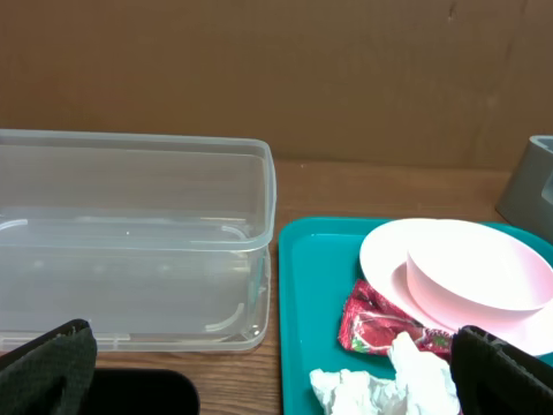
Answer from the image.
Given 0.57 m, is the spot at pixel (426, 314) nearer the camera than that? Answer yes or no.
yes
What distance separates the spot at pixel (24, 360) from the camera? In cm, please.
around 7.0 cm
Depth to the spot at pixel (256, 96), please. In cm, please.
around 57.1 cm
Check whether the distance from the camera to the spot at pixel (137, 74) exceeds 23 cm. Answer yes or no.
yes
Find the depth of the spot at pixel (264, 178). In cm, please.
around 33.9 cm
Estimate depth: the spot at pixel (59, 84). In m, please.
around 0.570 m
